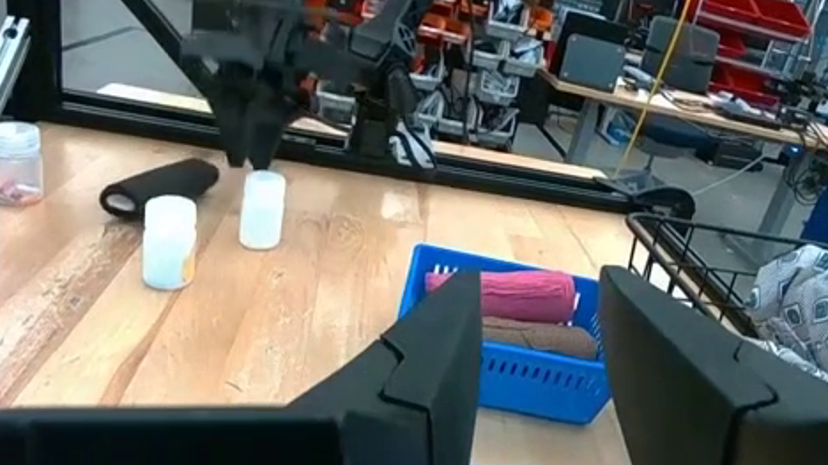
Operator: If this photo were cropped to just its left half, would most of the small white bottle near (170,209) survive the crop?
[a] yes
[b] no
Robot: [a] yes
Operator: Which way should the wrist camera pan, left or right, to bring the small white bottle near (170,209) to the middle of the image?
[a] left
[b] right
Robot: [a] left
